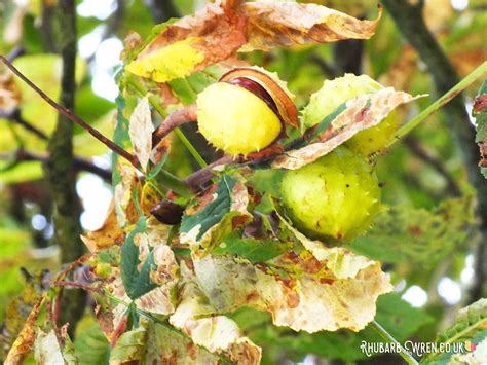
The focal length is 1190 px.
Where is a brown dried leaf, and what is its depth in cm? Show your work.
Position in the image: (295, 290)
Edge pixels: (198, 280), (389, 290)
Apparent size = √((389 − 198)² + (290 − 280)²) = 191 px
Physical size ≈ 10.1 cm
Distance from the camera = focal length × physical size ÷ apparent size = 1190 × 10.1 ÷ 191 = 62.9 cm
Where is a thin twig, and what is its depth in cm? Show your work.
Position in the image: (175, 122)
Edge pixels: (152, 138), (195, 107)
Apparent size = √((195 − 152)² + (138 − 107)²) = 53 px
Physical size ≈ 2.9 cm
Distance from the camera = focal length × physical size ÷ apparent size = 1190 × 2.9 ÷ 53 = 65.1 cm
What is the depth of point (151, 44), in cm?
68.2
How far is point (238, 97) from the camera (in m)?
0.612
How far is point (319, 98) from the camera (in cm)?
63.4
